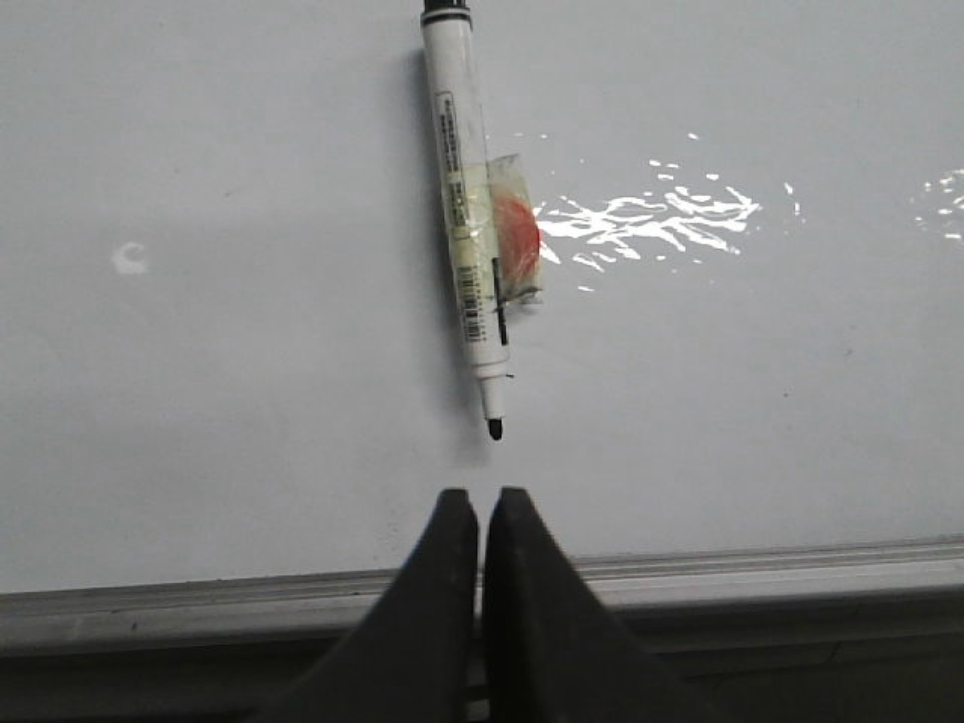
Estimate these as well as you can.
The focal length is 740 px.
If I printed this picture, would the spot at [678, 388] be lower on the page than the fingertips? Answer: No.
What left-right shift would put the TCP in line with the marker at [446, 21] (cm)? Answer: Left 0.8 centimetres.
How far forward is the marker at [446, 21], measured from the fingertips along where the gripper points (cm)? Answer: 13.5 centimetres.
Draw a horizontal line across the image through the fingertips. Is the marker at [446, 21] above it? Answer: Yes.
